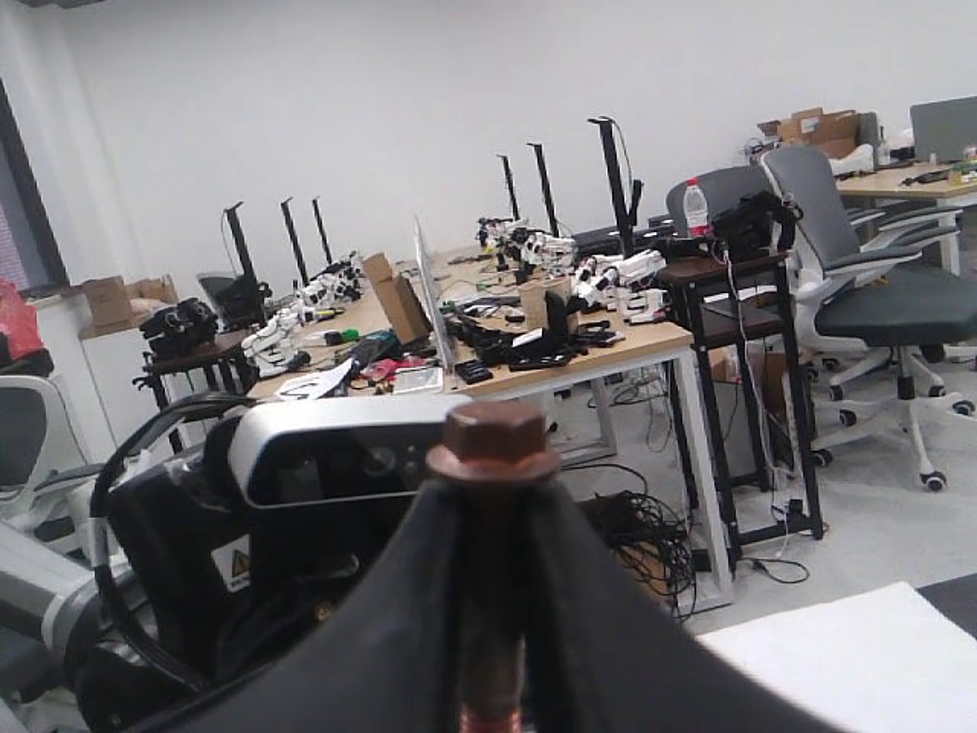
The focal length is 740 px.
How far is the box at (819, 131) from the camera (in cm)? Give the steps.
True span: about 58.0 cm
Endpoints: (757, 126), (856, 135)
Apparent span = sqrt((856 - 757)^2 + (135 - 126)^2) = 99 px
Depth = focal length * true span / apparent span = 740 * 58.0 / 99 = 433.5 cm
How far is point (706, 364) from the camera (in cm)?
204.0
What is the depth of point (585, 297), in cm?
201.7
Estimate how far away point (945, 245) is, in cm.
298.7
